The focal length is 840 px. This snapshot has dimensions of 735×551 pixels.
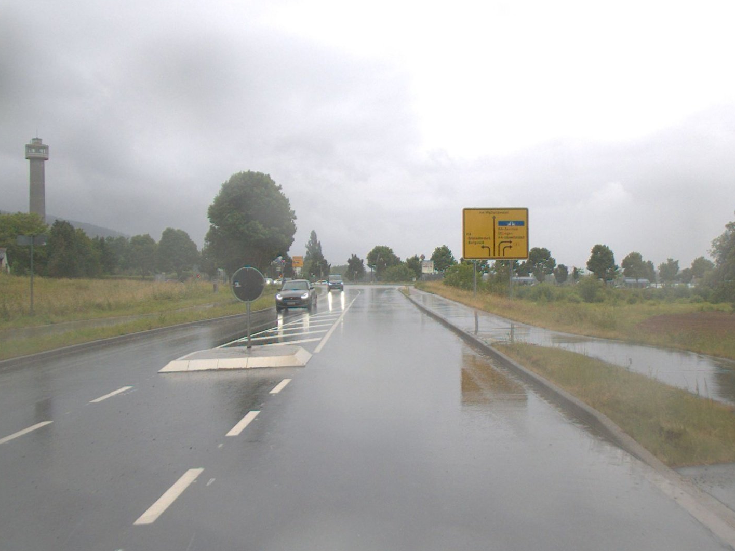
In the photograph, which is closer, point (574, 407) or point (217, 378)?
point (574, 407)

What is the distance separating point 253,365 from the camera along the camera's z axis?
14649 millimetres

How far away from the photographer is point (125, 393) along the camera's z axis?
12.3 metres

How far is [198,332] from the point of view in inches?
1246

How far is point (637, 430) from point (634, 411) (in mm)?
677

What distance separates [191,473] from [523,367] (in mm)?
7946

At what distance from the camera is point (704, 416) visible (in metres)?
7.88

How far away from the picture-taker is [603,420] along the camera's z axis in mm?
8609

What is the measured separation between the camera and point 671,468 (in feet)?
22.4

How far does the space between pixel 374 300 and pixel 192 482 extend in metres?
39.5

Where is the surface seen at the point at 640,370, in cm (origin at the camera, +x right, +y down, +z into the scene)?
(397, 133, 1203)

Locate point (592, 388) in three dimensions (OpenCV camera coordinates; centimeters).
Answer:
(295, 141, 1084)

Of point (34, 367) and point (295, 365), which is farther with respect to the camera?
point (34, 367)

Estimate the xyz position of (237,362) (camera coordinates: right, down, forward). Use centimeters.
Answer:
(-224, 144, 1464)

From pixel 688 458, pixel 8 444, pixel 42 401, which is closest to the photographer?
pixel 688 458

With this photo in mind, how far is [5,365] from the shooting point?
1677cm

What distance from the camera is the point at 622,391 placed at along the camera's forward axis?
395 inches

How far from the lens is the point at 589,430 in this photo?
8.75 metres

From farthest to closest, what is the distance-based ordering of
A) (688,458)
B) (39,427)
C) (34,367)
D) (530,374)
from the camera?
1. (34,367)
2. (530,374)
3. (39,427)
4. (688,458)

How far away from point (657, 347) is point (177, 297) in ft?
120

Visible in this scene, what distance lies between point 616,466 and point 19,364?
544 inches

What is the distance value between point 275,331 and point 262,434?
700 inches

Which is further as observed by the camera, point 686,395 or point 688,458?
point 686,395
